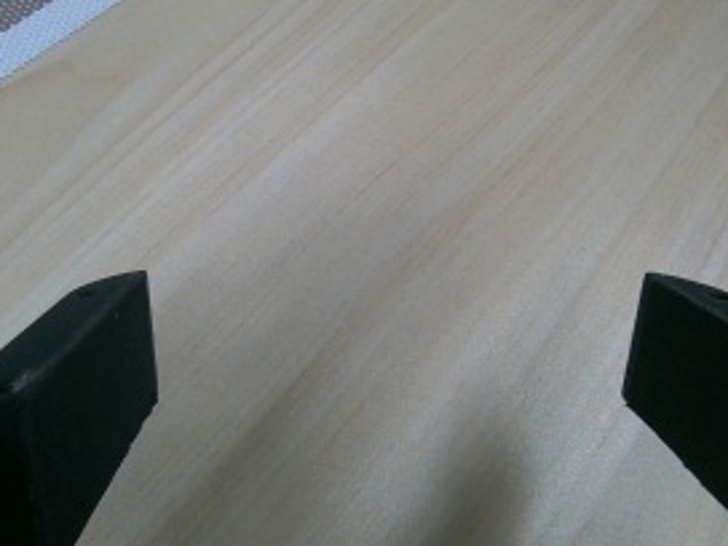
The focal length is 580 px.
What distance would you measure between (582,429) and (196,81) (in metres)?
0.135

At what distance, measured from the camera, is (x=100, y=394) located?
0.249 feet

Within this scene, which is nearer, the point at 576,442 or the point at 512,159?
the point at 576,442

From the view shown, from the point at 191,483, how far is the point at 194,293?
0.140 feet

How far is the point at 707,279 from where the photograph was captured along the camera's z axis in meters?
0.150

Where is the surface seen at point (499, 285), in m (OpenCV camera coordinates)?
(0.033, 0.003, 0.144)

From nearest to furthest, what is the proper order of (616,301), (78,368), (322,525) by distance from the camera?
(78,368) → (322,525) → (616,301)

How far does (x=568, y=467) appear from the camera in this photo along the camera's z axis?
12.7cm

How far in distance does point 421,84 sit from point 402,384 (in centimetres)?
8.9

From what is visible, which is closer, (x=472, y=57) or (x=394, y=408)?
(x=394, y=408)

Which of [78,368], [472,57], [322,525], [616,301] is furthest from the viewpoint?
[472,57]

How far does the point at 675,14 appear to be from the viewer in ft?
0.629

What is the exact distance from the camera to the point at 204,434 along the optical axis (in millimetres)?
123

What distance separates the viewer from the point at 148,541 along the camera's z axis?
11.3 centimetres

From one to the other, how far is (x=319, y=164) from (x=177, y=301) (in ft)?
0.170

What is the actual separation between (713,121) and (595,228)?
57 millimetres

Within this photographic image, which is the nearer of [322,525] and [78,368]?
[78,368]

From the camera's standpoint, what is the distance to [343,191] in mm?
152

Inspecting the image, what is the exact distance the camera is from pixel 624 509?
4.91 inches

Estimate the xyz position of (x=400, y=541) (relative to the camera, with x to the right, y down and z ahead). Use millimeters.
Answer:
(7, 54, 118)

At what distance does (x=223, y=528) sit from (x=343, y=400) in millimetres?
36

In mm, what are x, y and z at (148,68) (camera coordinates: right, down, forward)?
(-62, -59, 163)

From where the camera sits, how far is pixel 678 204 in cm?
15.9
